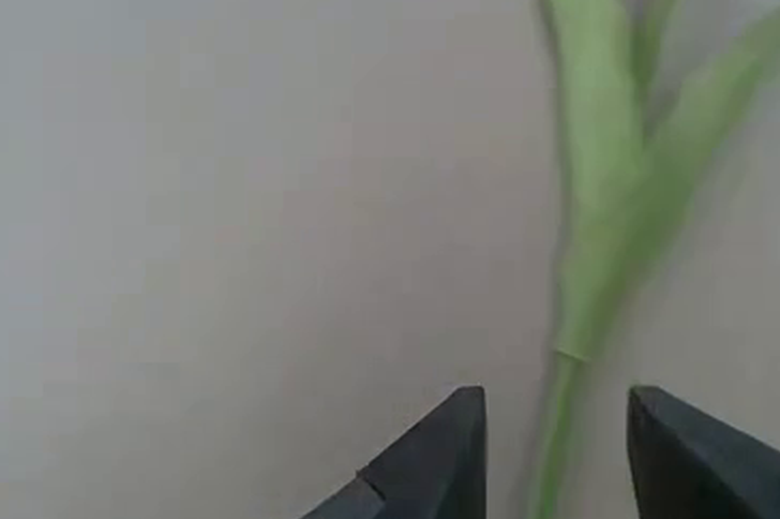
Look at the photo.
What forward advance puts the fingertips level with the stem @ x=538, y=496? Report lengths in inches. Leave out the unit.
0.8
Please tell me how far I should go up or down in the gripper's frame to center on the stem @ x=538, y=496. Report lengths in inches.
down by 1.0
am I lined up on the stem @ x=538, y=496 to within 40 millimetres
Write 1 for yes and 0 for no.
1
